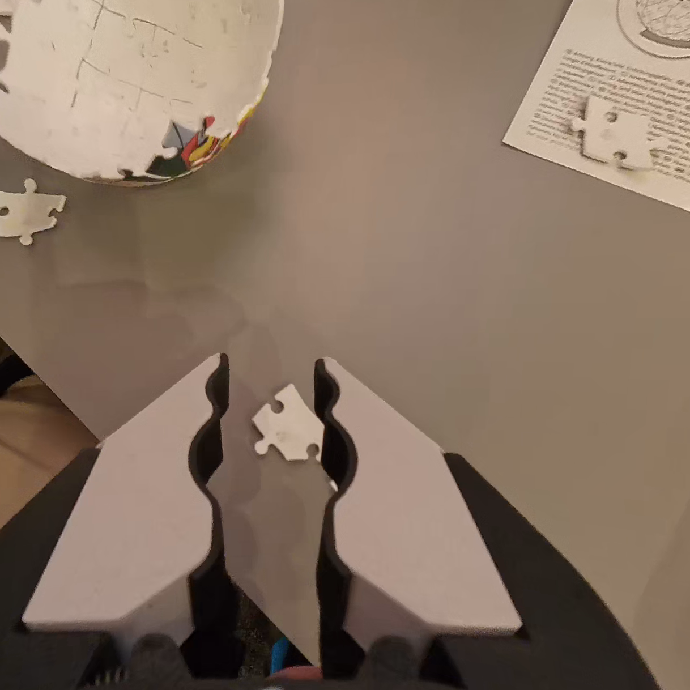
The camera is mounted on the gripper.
the spot at pixel (478,76)–the spot at pixel (331,226) distance (cm): 10.0
distance camera to the spot at pixel (59,196) (cm): 21.5
est. distance the spot at pixel (55,200) to the spot at pixel (424,676) (cm): 24.7
estimated 3D distance, the spot at pixel (59,196) to the spot at pixel (17,545) (cm): 20.5
